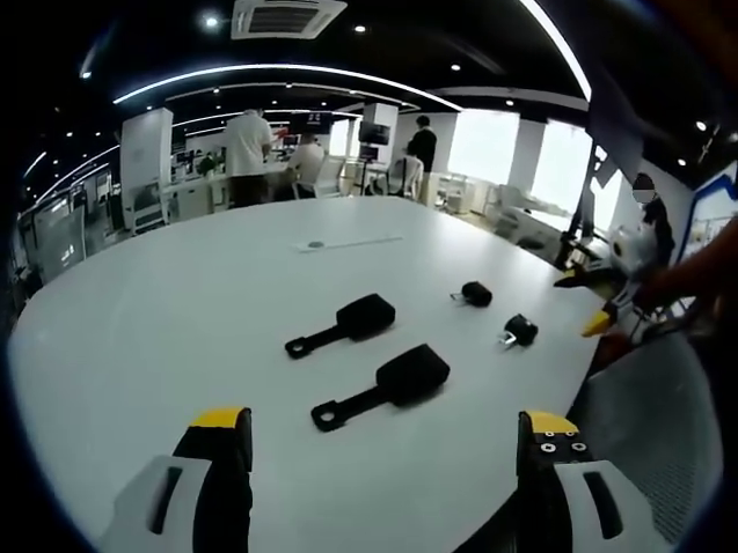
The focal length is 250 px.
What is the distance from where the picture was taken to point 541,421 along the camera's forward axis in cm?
7.2

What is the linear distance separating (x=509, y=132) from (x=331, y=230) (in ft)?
14.25

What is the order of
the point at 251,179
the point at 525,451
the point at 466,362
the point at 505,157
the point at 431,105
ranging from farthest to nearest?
the point at 431,105
the point at 505,157
the point at 251,179
the point at 466,362
the point at 525,451

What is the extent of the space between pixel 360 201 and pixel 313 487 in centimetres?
107.0

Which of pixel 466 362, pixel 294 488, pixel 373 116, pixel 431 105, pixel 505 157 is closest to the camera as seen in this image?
pixel 294 488

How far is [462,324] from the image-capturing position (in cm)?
37.0

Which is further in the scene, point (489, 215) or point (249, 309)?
point (489, 215)

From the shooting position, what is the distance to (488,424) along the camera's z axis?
21.2 cm

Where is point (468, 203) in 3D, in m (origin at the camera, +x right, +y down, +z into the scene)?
(1.746, -1.336, 3.978)

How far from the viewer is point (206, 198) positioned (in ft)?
8.31

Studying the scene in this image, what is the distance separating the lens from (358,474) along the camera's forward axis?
165 millimetres

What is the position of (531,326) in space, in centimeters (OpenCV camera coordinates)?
(26.3, 7.8, 33.0)

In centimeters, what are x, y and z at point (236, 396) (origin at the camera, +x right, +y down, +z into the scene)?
(-15.0, 13.0, 22.2)

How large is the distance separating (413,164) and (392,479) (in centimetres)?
305.9

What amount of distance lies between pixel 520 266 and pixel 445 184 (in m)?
3.68

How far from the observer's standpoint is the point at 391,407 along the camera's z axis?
0.23 m

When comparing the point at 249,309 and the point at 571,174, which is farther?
the point at 571,174

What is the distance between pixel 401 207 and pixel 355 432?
98.6 cm

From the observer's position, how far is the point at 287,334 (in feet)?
1.05

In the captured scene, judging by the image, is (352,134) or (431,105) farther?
(352,134)

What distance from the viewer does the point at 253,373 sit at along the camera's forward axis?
0.838 ft

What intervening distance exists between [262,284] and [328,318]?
0.16m

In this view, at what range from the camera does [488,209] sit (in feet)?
12.60
